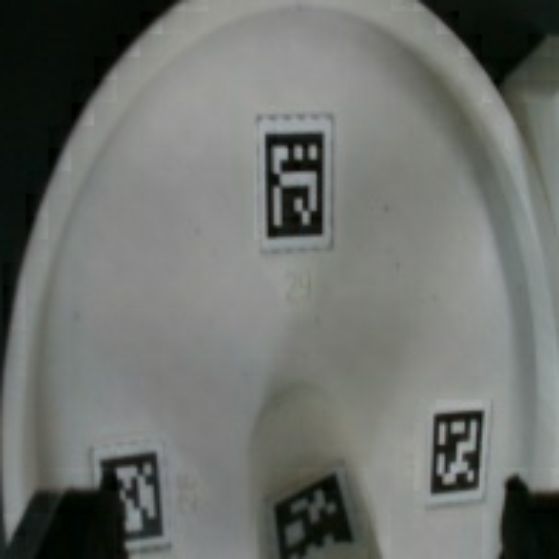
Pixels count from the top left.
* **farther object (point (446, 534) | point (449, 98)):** point (446, 534)
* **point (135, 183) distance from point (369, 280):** 0.080 meters
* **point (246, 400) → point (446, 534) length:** 0.086 meters
